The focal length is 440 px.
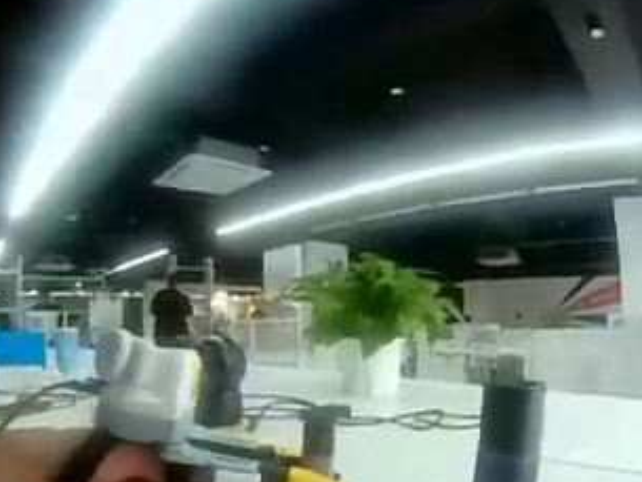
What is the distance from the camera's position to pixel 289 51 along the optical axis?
2.822 meters

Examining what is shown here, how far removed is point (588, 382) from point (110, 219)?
5370 mm

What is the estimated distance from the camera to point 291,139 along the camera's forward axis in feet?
13.175

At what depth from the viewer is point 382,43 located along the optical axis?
9.067 feet

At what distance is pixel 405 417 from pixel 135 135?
3.632 m

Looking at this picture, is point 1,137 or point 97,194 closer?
point 1,137

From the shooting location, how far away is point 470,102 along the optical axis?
3.387 meters

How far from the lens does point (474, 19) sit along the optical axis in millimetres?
2460

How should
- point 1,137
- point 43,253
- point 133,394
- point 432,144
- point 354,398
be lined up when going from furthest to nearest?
point 43,253 > point 432,144 > point 1,137 > point 354,398 > point 133,394

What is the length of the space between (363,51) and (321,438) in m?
2.943

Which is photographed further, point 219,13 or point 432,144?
point 432,144

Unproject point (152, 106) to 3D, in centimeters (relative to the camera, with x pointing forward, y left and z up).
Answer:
(324.9, 125.7, 112.7)

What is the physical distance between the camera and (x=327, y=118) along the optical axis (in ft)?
12.090

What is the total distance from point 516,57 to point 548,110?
79.2cm

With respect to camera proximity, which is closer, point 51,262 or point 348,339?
point 348,339

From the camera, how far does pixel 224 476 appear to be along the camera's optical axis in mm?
255

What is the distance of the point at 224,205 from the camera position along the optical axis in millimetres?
5258

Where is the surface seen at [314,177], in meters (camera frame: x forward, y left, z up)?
(4.776, 0.052, 0.683)

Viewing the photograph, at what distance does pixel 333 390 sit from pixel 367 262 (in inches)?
12.14

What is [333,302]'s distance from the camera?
0.932 meters

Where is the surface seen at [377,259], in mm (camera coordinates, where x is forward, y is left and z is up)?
(995, -127, -39)

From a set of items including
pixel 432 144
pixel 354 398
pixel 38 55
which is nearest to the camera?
pixel 354 398

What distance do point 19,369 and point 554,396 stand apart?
1455 millimetres
